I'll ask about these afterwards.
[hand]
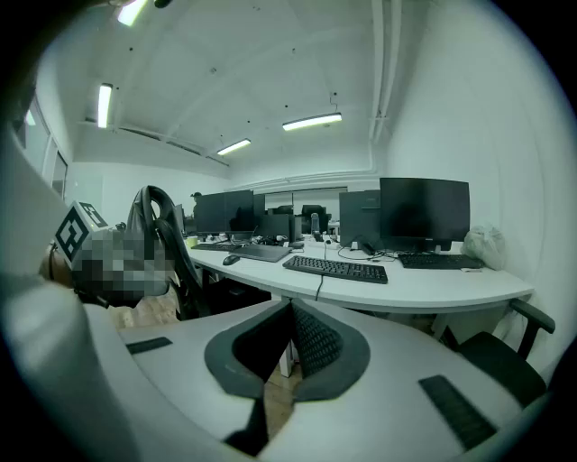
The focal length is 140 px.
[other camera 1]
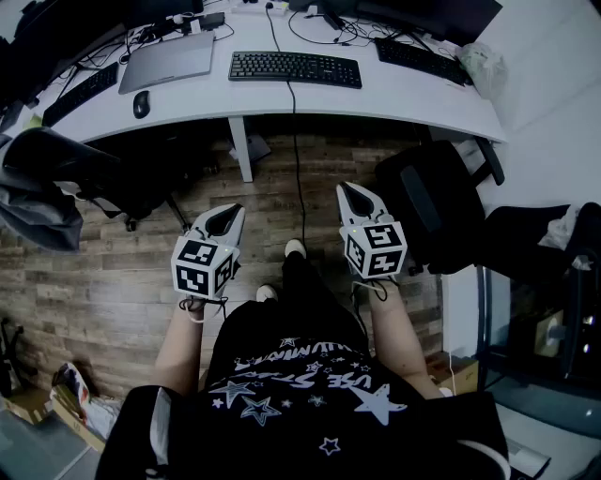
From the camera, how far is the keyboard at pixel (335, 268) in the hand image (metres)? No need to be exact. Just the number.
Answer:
0.5
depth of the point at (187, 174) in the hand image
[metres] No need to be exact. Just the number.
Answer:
3.4
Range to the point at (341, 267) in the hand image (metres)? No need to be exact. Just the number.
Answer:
0.6
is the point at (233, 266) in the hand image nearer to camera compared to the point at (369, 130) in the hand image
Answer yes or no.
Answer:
Yes
